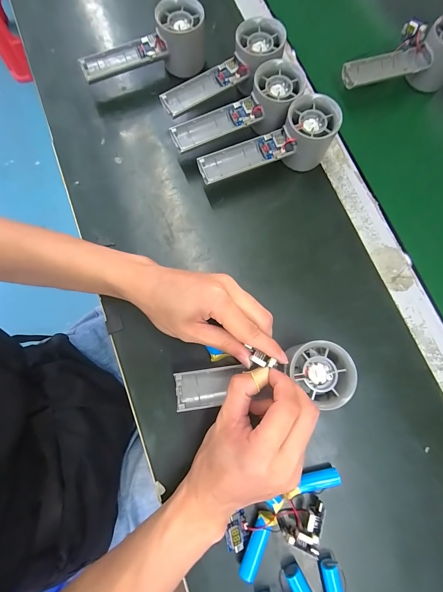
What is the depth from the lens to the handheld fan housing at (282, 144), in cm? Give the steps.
Edge pixels: (205, 185), (338, 105)
Real size parallel to the image plane ≈ 17.9 cm
Size in the image = √((338 − 205)² + (185 − 105)²) = 155 px
Focal length ≈ 270 px
Distance = focal length × real size ÷ size in the image = 270 × 17.9 ÷ 155 = 31.2 cm
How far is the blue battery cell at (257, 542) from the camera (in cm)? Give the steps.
Edge pixels: (269, 512), (243, 581)
Real size parallel to the image plane ≈ 6.7 cm
Size in the image = √((269 − 243)² + (581 − 512)²) = 74 px
Distance = focal length × real size ÷ size in the image = 270 × 6.7 ÷ 74 = 24.4 cm
